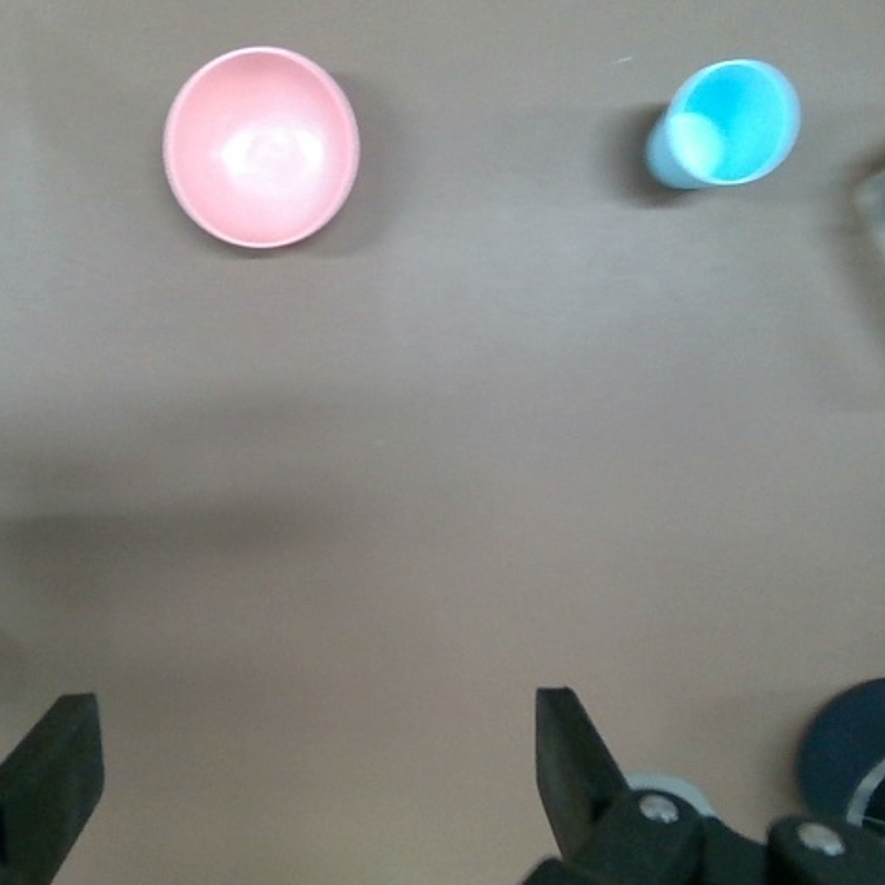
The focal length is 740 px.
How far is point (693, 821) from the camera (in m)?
0.10
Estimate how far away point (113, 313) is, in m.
0.59
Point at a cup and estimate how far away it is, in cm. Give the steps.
Pixel: (729, 126)
Edges: (716, 63), (728, 183)
Span in pixels = √((728 − 716)² + (183 − 63)²) = 121 px
Real span ≈ 8.1 cm
Depth = focal length × real span ÷ span in pixels = 740 × 8.1 ÷ 121 = 49.5 cm
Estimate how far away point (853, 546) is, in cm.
58.2
